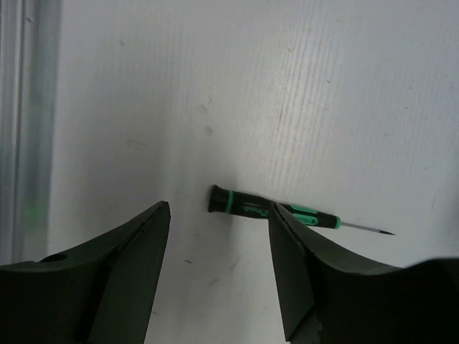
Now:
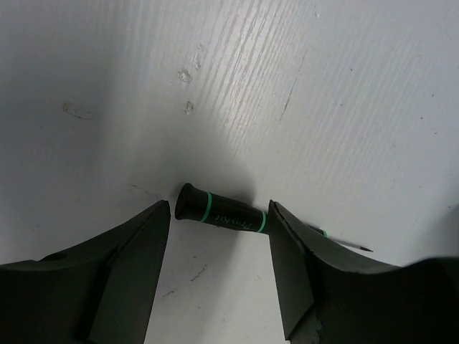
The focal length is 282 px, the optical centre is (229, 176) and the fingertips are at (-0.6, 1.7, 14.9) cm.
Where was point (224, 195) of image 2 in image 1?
[245, 193]
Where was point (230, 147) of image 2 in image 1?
[243, 155]
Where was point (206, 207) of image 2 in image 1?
[227, 203]
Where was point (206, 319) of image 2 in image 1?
[249, 307]
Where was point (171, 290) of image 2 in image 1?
[215, 278]
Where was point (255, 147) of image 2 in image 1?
[263, 152]
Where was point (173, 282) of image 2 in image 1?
[215, 270]
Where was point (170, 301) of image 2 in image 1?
[214, 289]
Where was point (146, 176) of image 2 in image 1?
[185, 183]
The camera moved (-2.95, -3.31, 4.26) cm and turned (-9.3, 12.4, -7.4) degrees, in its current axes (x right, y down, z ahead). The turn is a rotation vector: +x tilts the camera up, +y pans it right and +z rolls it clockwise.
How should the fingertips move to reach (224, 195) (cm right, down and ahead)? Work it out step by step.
Same point in image 1: (245, 193)
Lens distortion: small
Without the rotation = (245, 193) rotated by (9.3, -12.4, 7.4) degrees = (184, 145)
Disparity in y = 145 - 195 = -50 px
Pixels from centre = 145 - 176 = -31 px
Depth = (focal length * move down - pixels from centre * move ahead) / disparity = (282 * (-3.31) - (-31) * 4.26) / (-50) = (-933.42 - (-132.06)) / (-50) = -801.36 / (-50) = 16.0 cm
Right of the camera = (x - centre x) * depth / focal length = (224 - 229) * 16.0 / 282 = -0.3 cm
Down from the camera = (y - centre y) * depth / focal length = (195 - 176) * 16.0 / 282 = 1.1 cm
Offset = (right, down, depth) - fingertips = (-0.3, 1.1, 16.0) - (-0.6, 1.7, 14.9) = (0.3, -0.6, 1.1) cm
Is that point where the fingertips would close? maybe
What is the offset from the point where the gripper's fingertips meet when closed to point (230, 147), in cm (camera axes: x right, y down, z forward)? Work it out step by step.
Same point in image 1: (243, 155)
Lens distortion: small
Without the rotation = (243, 155) rotated by (9.3, -12.4, 7.4) degrees = (187, 105)
Disparity in x = 187 - 230 = -43 px
Pixels from centre = 187 - 229 = -42 px
Depth = (focal length * move right - pixels from centre * move ahead) / disparity = (282 * (-2.95) - (-42) * 4.26) / (-43) = (-831.9 - (-178.92)) / (-43) = -652.98 / (-43) = 15.2 cm
Right of the camera = (x - centre x) * depth / focal length = (230 - 229) * 15.2 / 282 = 0.1 cm
Down from the camera = (y - centre y) * depth / focal length = (147 - 176) * 15.2 / 282 = -1.6 cm
Offset = (right, down, depth) - fingertips = (0.1, -1.6, 15.2) - (-0.6, 1.7, 14.9) = (0.7, -3.3, 0.3) cm
Is that point where the fingertips would close? no
